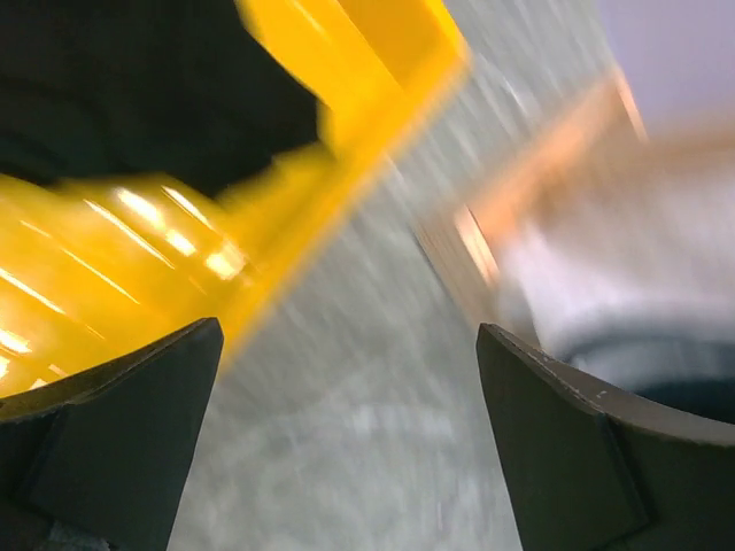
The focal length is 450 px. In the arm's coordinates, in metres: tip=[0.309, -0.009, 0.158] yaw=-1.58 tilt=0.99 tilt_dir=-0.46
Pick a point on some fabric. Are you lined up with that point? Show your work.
Fabric: at (118, 86)
Spot straight below the gripper: (255, 308)
Offset right in the image: about -0.057 m
Offset up in the image: about 0.114 m
Image right, in the arm's axes = (cos(yaw), sin(yaw)) = (cos(-1.58), sin(-1.58)) = (-0.009, -1.000)
Image up, in the arm's axes = (-sin(yaw), cos(yaw)) = (1.000, -0.009)
Move = offset right * image right + offset up * image up = -0.057 * (-0.009, -1.000) + 0.114 * (1.000, -0.009) = (0.115, 0.056) m
Goal = tip + move = (0.309, -0.009) + (0.115, 0.056) = (0.424, 0.047) m
Distance to move = sqrt(0.115^2 + 0.056^2) = 0.128 m
Lined up (within 0.02 m)? 0.128 >= 0.02, so no
